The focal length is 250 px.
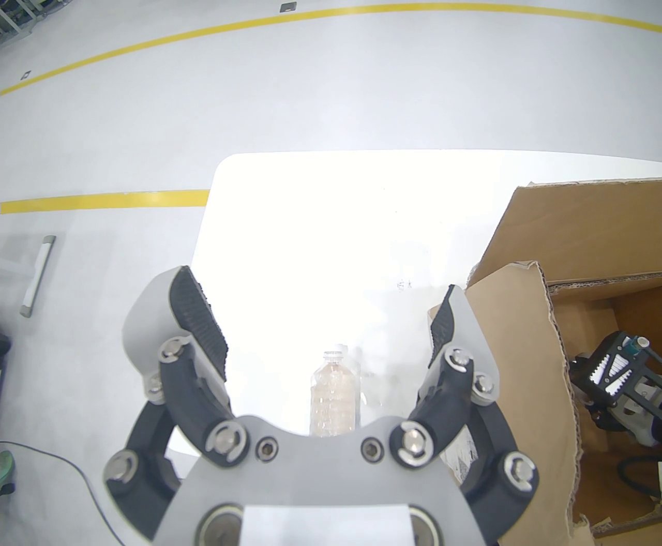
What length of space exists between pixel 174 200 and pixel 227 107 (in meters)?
0.65

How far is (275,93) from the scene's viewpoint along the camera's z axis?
1.39 m

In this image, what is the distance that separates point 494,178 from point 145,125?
1.93 metres

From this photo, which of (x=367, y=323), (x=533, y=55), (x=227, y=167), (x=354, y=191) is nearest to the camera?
(x=367, y=323)

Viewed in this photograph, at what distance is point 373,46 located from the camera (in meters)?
1.39

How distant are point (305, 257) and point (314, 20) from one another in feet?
6.42

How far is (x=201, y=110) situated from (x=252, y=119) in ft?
1.17

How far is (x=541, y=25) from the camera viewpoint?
1.30 metres

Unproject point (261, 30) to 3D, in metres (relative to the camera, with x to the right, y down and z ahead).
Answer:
(-0.413, -1.651, 1.566)

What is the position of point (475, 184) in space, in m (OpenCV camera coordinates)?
(0.285, -0.169, 0.450)

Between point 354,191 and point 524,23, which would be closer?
point 354,191

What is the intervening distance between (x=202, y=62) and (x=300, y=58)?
0.69 metres

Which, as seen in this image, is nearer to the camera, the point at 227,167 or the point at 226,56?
the point at 227,167

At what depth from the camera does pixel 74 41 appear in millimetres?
1975

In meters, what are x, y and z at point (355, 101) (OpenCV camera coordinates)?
(0.178, -0.932, 1.298)

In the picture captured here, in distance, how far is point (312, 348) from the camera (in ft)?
1.36

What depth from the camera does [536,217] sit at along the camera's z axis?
179mm

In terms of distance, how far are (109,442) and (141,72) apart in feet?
7.61

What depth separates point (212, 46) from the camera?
1.60m

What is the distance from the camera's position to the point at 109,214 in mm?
1338

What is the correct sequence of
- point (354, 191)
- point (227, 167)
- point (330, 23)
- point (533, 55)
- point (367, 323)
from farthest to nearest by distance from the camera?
1. point (330, 23)
2. point (533, 55)
3. point (227, 167)
4. point (354, 191)
5. point (367, 323)

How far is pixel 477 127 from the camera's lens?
3.822ft

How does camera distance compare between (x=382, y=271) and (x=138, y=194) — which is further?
(x=138, y=194)
